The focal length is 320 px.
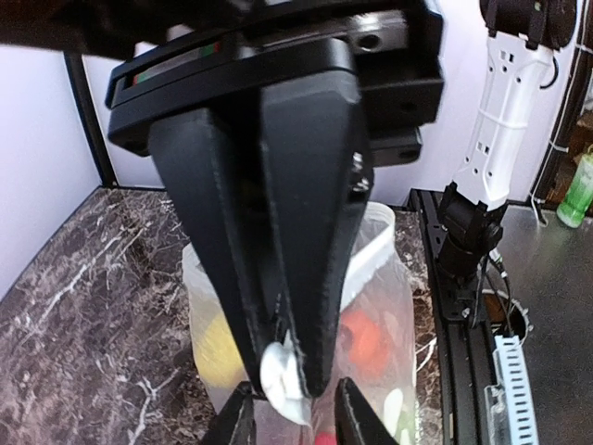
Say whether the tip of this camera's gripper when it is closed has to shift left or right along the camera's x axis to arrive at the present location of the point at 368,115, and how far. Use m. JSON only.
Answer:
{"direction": "right", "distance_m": 0.021}

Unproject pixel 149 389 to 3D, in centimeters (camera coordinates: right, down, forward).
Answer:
(-16.3, 19.5, 31.5)

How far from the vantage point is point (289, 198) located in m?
0.07

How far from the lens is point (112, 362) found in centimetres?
33.9

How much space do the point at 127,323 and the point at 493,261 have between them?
546 millimetres

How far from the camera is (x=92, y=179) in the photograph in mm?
674

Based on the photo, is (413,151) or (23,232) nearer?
(413,151)

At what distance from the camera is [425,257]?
1.541ft

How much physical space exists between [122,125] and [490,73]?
1.083 feet

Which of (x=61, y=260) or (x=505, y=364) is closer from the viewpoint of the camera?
(x=505, y=364)

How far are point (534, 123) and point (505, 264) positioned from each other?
27.9 centimetres

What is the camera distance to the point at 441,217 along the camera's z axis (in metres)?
0.38

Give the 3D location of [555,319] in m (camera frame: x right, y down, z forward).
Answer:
(0.402, 0.144, 0.346)

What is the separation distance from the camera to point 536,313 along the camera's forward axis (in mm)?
359

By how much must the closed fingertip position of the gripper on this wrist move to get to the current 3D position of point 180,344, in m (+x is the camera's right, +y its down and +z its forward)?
(-0.139, 0.098, 0.273)

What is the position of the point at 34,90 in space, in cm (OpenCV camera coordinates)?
(-51.0, -26.8, 45.7)

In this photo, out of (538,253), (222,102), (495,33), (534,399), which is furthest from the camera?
(538,253)

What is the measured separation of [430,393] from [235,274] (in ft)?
1.11

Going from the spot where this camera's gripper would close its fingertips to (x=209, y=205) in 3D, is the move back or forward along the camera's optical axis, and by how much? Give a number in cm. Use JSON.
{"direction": "back", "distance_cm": 1.9}

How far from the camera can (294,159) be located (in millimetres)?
63

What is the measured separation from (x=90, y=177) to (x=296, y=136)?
77.8cm

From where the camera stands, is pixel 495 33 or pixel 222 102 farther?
pixel 495 33

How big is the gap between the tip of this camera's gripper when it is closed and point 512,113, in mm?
314

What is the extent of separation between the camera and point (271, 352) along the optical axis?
0.257 feet

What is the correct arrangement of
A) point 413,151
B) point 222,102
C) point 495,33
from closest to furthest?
point 222,102 → point 413,151 → point 495,33

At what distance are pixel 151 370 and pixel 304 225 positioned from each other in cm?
36.6

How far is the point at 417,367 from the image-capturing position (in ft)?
1.08
